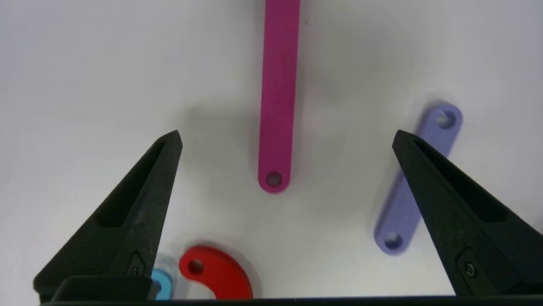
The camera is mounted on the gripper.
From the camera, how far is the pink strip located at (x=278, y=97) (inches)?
5.8 in

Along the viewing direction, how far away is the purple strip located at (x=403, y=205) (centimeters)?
15.1 cm

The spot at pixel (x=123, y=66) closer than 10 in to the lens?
yes

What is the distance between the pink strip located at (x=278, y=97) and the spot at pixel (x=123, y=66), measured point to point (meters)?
0.095 m

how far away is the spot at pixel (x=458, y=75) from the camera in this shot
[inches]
6.0 in

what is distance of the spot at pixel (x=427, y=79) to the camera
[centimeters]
15.4 cm

